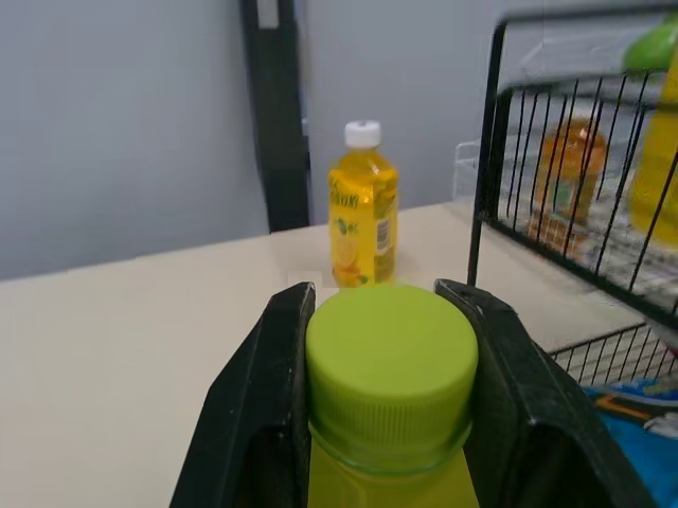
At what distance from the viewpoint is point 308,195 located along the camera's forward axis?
2.276 ft

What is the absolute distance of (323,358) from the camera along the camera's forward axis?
70mm

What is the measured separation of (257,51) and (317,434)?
579 mm

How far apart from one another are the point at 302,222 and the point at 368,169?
13.95 inches

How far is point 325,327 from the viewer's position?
76 millimetres

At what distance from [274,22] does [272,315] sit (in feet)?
1.864

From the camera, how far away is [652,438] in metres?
0.164

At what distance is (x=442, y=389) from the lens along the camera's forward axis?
6.4 cm

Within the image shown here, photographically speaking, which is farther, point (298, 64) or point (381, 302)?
point (298, 64)

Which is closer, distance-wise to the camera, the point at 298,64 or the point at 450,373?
the point at 450,373

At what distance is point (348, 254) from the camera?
392 mm

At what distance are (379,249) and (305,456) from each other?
325 mm

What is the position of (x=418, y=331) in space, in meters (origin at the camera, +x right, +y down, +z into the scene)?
(0.014, 0.014, 0.075)

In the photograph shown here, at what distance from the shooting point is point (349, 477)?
74 millimetres

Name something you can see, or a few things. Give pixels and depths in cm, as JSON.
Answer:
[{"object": "yellow bottle", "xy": [362, 206], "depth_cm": 36.3}]

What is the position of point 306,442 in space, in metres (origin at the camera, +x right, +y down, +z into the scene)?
(-0.006, 0.032, 0.070)

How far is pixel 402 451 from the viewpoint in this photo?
6.7 centimetres

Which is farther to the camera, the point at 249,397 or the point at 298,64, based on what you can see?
the point at 298,64
